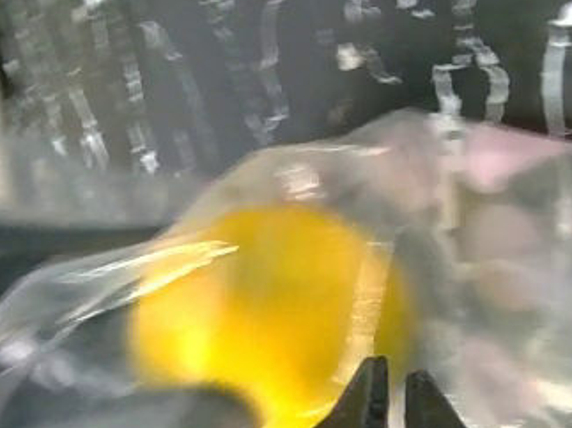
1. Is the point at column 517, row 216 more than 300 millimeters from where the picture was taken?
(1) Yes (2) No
2
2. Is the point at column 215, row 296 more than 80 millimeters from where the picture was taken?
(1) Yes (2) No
1
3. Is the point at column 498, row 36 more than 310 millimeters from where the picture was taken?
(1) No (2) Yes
1
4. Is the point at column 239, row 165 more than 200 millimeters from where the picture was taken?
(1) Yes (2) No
1
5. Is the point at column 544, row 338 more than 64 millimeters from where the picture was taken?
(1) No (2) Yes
2
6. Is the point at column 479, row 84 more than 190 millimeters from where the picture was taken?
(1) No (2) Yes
1
